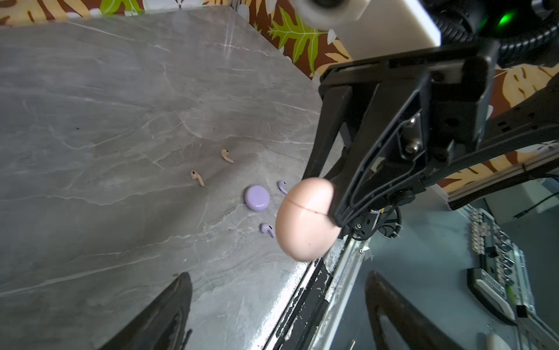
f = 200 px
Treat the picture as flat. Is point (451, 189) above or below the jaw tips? above
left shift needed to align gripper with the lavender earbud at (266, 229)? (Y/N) Y
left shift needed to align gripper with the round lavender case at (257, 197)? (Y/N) Y
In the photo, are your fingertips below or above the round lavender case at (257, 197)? below
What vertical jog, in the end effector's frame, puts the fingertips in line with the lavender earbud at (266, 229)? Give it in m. down: 0.165 m
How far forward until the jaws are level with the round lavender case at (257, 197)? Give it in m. 0.253 m
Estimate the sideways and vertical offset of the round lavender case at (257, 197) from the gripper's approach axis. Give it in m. left: 0.040 m, down: 0.120 m
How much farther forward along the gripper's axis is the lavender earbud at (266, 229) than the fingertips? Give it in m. 0.221 m
